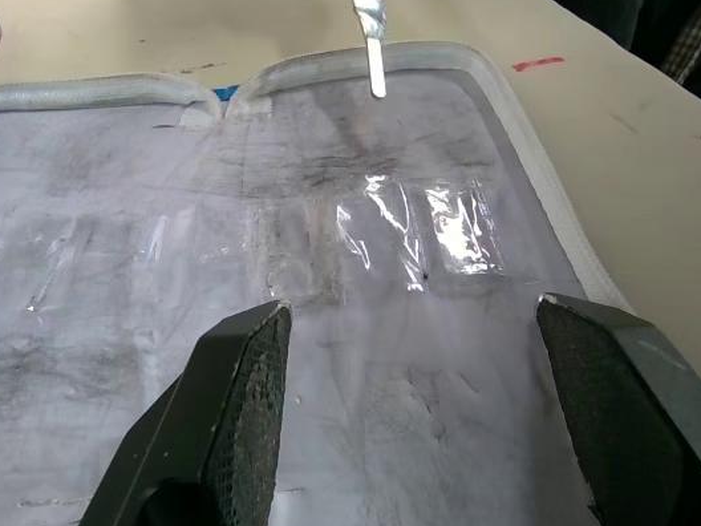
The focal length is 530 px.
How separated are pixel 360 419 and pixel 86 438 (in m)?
0.049

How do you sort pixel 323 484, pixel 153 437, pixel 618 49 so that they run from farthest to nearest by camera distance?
pixel 618 49 → pixel 323 484 → pixel 153 437

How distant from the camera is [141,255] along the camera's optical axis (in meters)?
0.120

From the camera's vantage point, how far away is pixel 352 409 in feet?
0.316

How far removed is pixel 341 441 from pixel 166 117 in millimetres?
115

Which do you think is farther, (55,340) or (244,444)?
(55,340)

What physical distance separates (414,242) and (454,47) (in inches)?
3.34

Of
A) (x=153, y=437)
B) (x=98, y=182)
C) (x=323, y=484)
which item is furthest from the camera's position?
(x=98, y=182)

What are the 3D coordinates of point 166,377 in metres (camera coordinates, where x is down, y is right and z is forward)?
(0.022, -0.035, 0.101)

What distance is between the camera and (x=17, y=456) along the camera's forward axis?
3.67 inches

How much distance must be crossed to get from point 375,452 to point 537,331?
0.040 meters

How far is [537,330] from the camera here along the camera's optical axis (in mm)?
102

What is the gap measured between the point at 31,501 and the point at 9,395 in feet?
0.073

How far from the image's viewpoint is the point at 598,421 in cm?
7.3

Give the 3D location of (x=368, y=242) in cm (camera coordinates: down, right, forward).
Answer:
(-0.5, 0.4, 11.8)

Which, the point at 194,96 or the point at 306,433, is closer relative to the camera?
the point at 306,433

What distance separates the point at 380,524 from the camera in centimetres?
8.3

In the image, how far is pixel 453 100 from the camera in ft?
0.514

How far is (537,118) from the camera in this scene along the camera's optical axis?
0.496 feet

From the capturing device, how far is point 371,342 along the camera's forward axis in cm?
10.5

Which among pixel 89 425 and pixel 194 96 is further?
pixel 194 96

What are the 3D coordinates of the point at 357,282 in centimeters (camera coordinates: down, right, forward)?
(0.4, 0.2, 11.3)

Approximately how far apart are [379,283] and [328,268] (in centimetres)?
1.2
